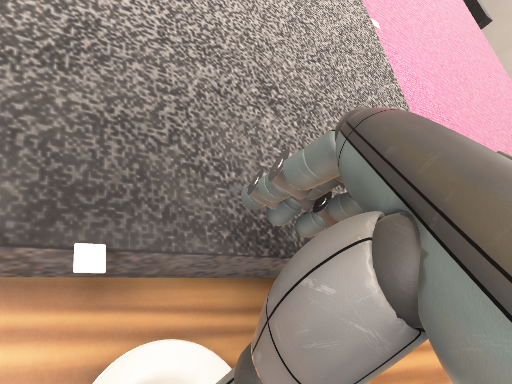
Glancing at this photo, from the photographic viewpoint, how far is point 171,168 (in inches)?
10.44

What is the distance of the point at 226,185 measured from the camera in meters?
0.286

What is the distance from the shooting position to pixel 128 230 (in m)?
0.227

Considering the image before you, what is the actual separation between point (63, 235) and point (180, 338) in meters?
0.110

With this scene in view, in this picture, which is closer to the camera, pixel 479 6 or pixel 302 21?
pixel 302 21

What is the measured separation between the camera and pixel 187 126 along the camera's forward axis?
0.292 meters

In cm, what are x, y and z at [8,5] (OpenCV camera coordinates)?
(-15.9, -12.0, 25.2)

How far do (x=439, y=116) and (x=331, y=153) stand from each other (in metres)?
0.654

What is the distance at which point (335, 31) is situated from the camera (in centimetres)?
52.5

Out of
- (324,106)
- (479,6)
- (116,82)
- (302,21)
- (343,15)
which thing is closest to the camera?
(116,82)

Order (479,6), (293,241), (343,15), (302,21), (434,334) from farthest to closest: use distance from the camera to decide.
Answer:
1. (479,6)
2. (343,15)
3. (302,21)
4. (293,241)
5. (434,334)

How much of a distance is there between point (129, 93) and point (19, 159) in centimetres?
9.1

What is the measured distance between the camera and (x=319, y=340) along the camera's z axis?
0.090 metres

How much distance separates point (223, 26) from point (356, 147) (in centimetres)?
30.6

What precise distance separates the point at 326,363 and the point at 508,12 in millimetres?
3086

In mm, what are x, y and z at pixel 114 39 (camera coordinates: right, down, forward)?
(-105, -113, 291)

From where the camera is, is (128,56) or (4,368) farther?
(128,56)

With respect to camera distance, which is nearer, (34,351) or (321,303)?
(321,303)

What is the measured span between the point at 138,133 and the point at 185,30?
13.1cm

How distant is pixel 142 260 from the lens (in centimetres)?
23.8

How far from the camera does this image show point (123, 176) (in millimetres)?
242

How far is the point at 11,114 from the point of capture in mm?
220

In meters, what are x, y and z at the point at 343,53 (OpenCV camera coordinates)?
(0.113, -0.179, 0.507)
